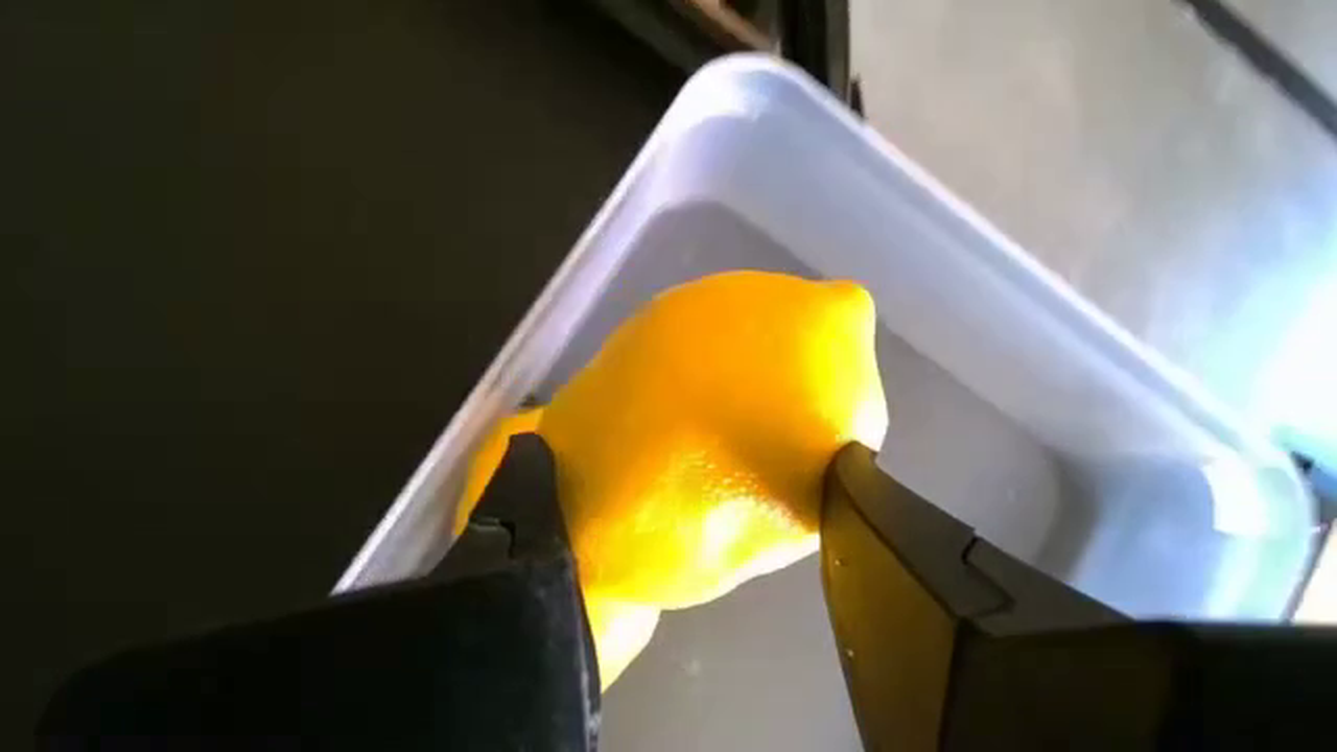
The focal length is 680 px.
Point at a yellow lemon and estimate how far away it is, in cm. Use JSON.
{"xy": [700, 450], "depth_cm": 9.4}
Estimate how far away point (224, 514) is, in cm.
17.6
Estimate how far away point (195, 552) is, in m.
0.174
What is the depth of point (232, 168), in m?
0.181
